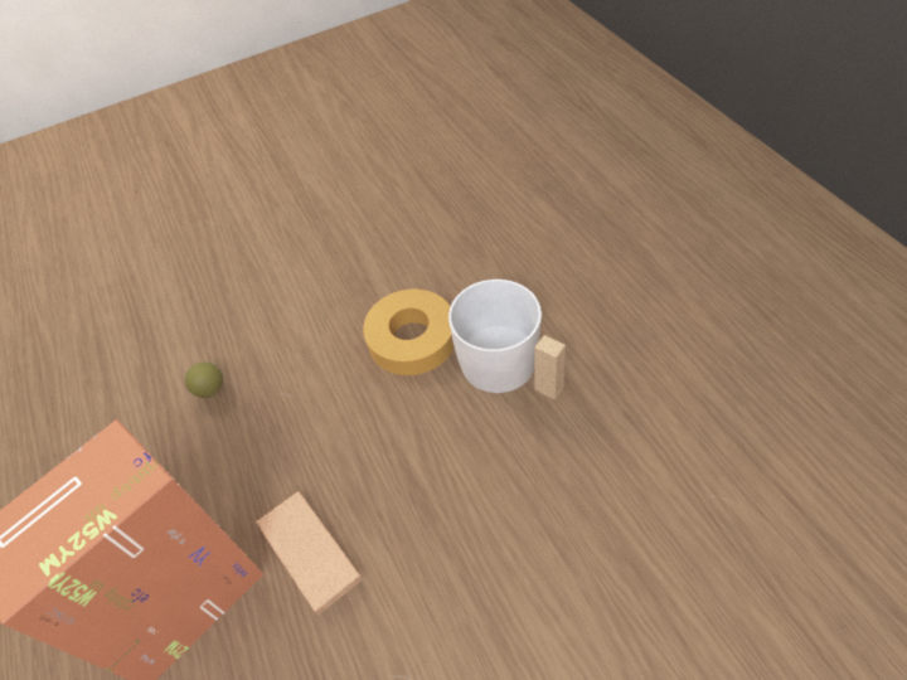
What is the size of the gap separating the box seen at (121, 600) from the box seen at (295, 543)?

14 mm

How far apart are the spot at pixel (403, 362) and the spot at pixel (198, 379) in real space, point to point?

155 mm

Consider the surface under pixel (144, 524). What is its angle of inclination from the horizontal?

90 degrees

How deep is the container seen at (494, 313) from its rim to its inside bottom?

50 mm

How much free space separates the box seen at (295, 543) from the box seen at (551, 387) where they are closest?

178 mm

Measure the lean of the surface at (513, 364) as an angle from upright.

3 degrees

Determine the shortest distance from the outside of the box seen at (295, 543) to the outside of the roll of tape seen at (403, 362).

116 mm

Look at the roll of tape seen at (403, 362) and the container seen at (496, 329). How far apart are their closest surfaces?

7 mm

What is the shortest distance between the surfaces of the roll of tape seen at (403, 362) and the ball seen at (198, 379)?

113 mm

